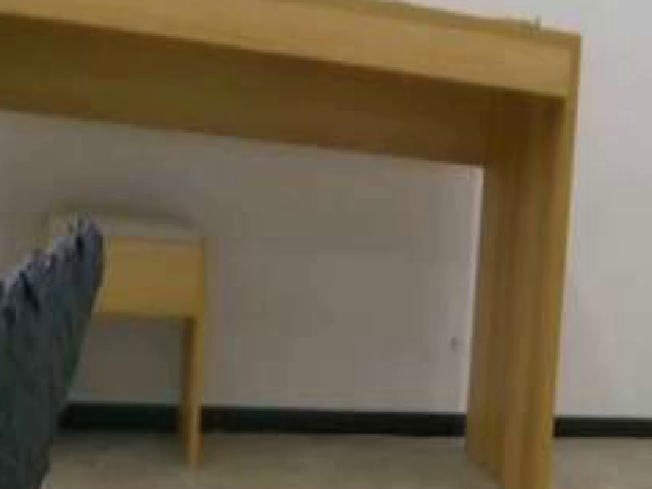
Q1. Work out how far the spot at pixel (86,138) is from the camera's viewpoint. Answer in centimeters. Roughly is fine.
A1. 182 centimeters.

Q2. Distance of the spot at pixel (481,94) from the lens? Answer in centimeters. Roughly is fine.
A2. 190 centimeters.

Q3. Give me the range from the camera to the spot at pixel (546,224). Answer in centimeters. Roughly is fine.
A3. 161 centimeters.

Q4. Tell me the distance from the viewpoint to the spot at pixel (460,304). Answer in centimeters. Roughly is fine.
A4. 203 centimeters.

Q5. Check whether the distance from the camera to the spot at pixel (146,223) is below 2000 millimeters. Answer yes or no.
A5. Yes.

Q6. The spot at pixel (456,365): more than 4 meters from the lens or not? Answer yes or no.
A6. No.

